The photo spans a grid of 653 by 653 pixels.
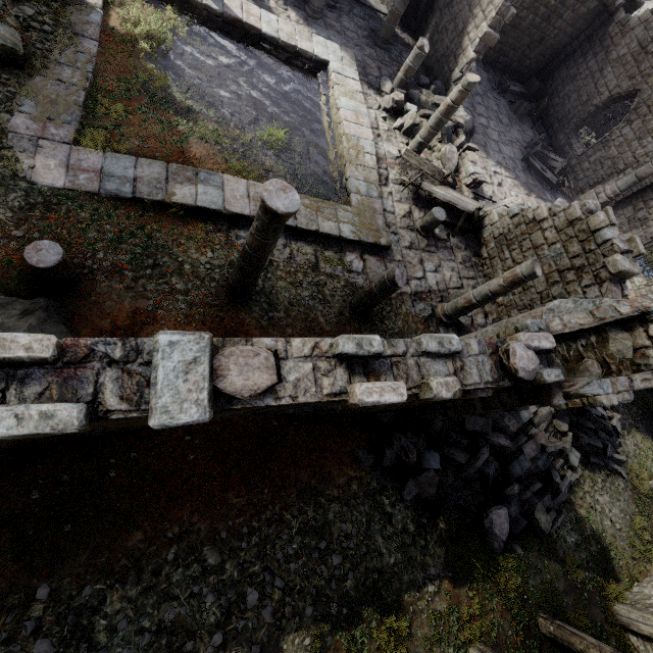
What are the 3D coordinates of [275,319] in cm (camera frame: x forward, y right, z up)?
(831, -129, 17)

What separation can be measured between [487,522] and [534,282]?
25.4ft

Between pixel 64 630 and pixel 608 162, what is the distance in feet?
86.4

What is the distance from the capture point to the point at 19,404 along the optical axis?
2510mm

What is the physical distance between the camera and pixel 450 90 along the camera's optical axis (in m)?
15.0

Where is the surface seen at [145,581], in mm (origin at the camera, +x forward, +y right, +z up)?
(5301, -2940, -4133)

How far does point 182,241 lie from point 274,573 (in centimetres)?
747

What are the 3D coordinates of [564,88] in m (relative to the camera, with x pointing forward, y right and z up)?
(19.58, 14.29, 14.29)

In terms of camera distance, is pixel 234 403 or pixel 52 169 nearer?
pixel 234 403

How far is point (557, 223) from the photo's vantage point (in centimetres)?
1052

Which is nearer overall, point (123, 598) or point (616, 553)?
point (123, 598)

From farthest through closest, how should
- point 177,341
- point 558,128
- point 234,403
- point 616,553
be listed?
point 558,128 → point 616,553 → point 234,403 → point 177,341

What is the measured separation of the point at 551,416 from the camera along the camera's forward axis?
32.9 feet

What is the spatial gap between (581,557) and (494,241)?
10.5 metres

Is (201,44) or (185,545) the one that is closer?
(185,545)

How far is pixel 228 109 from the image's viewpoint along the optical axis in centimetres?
1065

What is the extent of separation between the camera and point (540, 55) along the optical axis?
19594 millimetres

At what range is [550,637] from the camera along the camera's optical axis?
303 inches

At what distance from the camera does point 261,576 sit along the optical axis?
6000mm

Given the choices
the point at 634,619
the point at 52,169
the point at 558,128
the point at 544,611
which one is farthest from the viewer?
the point at 558,128

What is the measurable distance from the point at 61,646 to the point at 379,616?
5295 millimetres

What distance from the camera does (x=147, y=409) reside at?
2828 millimetres

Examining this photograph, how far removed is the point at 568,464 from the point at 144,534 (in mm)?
11613
